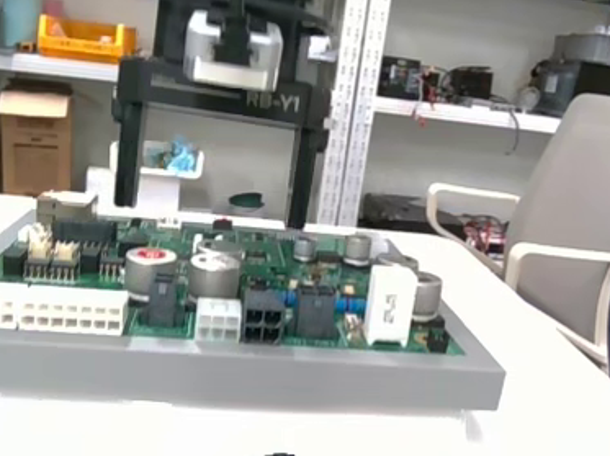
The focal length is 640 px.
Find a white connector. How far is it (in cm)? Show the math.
Position in the image: (213, 321)
Opposite edges: (195, 320), (241, 320)
Size in pixels = 241 − 195 = 46 px
Physical size ≈ 1.4 cm
Distance = focal length × physical size ÷ size in pixels = 640 × 1.4 ÷ 46 = 19.5 cm
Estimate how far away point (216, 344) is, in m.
0.204
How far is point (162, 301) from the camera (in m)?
0.210
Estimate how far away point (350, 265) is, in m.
0.300
